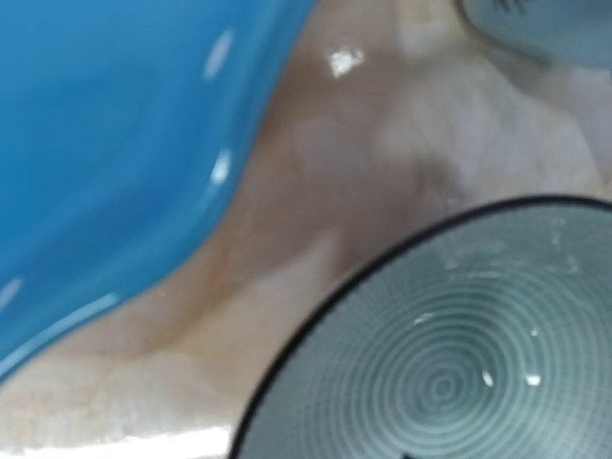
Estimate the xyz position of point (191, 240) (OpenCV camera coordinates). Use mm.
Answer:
(-12, 1, 54)

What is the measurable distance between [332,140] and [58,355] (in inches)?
3.70

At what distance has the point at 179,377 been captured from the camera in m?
0.127

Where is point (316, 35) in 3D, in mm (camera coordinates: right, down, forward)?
(4, -51, 124)

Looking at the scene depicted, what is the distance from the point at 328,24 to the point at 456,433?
0.118 meters

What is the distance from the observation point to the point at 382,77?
12.7 centimetres

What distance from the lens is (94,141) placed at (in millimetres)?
118

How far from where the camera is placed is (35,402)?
12.2 cm

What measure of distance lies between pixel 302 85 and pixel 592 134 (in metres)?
0.092

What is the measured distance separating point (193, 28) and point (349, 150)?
0.052 m

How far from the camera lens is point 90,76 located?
116 mm

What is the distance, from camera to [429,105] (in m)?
0.130

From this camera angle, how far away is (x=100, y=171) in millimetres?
119

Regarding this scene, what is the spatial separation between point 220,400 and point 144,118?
3.07 inches

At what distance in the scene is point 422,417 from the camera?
12.6 centimetres

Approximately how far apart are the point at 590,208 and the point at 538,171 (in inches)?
2.50

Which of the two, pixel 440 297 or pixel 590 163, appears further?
pixel 590 163

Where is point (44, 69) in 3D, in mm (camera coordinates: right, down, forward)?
(-67, -42, 114)

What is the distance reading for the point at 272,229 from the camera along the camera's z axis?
0.127 m

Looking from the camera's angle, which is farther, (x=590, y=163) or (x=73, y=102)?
(x=590, y=163)
